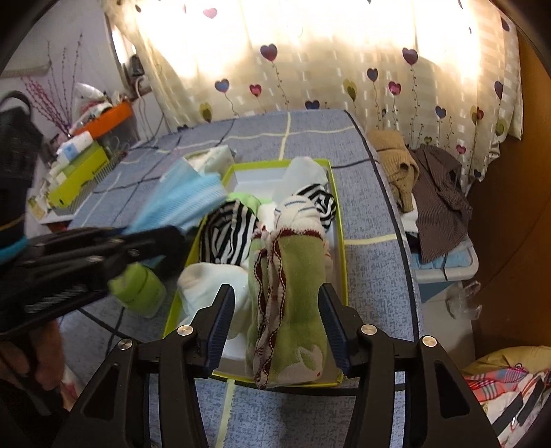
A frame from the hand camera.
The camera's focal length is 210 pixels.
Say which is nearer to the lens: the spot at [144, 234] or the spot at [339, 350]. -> The spot at [339, 350].
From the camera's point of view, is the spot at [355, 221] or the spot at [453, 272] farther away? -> The spot at [453, 272].
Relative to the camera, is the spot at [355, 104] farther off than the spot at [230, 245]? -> Yes.
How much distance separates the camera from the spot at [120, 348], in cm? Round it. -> 6 cm.
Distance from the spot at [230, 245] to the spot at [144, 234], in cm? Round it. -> 10 cm.
